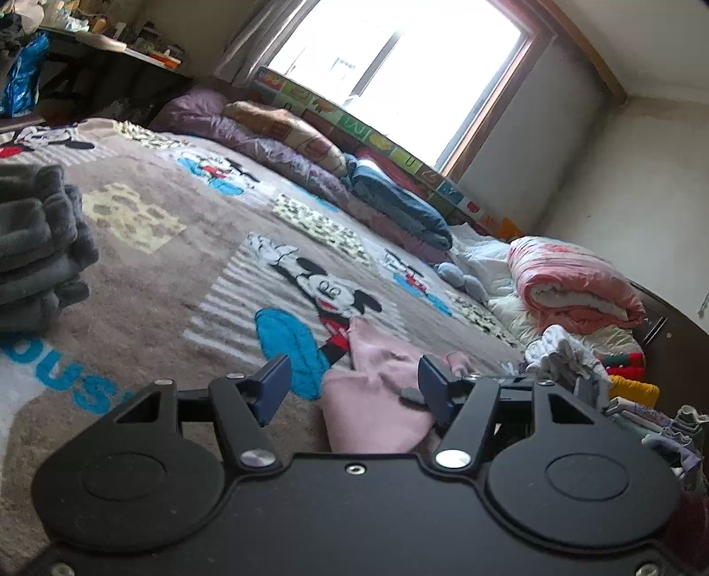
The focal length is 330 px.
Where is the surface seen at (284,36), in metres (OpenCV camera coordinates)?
(-0.376, -1.309, 1.346)

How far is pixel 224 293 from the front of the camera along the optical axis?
0.322 metres

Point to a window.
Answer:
[399, 71]

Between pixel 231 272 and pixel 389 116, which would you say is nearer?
pixel 231 272

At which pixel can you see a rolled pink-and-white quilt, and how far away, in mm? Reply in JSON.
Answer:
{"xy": [572, 284], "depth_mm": 1031}

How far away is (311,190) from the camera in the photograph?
1229 millimetres

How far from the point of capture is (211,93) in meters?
1.274

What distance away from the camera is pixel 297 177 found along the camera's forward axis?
1205 millimetres

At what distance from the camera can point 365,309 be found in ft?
1.672

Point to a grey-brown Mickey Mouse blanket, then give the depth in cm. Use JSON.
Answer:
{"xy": [186, 275], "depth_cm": 30.8}

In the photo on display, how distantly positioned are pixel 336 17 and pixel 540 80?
4.428 ft

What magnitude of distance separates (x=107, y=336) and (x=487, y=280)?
1482 mm

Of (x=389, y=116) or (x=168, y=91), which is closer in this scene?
(x=168, y=91)

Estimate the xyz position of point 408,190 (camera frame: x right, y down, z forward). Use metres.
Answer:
(0.267, -0.479, 1.621)

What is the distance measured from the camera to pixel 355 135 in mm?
1610

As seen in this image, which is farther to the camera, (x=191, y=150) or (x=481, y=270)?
(x=481, y=270)

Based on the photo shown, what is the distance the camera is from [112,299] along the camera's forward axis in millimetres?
211

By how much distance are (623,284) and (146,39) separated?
2.556m

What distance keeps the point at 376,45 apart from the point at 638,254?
1833 mm

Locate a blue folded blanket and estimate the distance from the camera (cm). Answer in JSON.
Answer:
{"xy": [395, 204], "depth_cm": 136.5}

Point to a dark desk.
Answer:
(111, 58)

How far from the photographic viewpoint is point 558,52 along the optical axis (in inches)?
59.84
